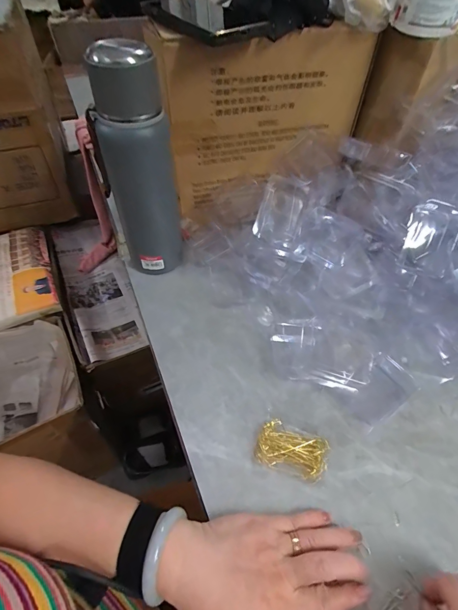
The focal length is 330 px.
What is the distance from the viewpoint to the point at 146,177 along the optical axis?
43.9 cm

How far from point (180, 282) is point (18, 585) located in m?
0.364

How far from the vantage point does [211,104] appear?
42.2 cm

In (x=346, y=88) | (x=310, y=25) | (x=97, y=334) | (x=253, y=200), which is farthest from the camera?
(x=97, y=334)

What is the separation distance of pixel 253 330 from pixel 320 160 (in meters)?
0.305

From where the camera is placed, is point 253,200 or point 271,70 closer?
point 271,70

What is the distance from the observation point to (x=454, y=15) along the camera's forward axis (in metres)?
0.371

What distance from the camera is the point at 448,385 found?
0.403m

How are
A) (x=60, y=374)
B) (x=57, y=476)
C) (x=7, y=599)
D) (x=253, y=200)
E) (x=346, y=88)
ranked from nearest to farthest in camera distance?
(x=7, y=599)
(x=57, y=476)
(x=346, y=88)
(x=253, y=200)
(x=60, y=374)

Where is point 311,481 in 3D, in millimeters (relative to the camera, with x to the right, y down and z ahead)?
(83, 178, 330)

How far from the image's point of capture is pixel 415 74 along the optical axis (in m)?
0.412

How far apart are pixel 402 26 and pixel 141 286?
18.32 inches

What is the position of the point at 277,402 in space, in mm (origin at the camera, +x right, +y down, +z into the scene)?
(57, 114, 384)

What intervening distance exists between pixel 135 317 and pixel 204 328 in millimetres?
509

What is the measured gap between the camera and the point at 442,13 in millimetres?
368

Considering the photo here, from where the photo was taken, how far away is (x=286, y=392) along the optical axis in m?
0.391

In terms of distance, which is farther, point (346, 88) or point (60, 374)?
point (60, 374)

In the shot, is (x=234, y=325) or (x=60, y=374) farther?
(x=60, y=374)

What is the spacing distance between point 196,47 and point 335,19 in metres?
0.174

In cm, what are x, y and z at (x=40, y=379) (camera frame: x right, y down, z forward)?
(-58.0, 22.9, 100.9)

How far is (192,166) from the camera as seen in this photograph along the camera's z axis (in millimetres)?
482

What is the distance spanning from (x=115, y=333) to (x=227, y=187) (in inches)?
20.92

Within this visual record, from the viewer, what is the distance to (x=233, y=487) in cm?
32.8
